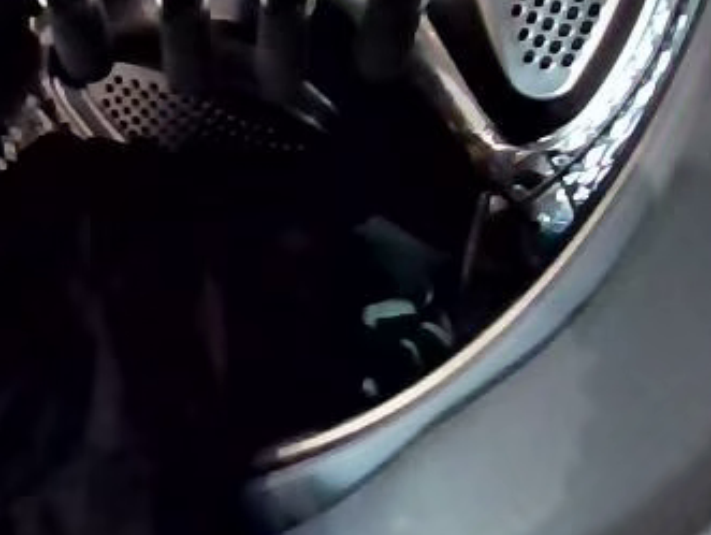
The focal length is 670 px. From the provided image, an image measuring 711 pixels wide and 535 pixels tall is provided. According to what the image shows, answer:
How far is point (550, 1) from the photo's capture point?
1.637 ft

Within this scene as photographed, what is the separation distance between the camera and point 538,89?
50.5 centimetres

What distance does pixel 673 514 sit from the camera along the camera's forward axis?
0.464ft

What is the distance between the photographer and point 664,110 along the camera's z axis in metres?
0.212

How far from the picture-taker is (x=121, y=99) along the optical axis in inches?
21.13

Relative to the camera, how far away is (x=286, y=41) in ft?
0.513

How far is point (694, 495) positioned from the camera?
0.140 metres

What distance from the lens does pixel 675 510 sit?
0.142 metres

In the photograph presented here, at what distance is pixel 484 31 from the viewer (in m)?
0.514
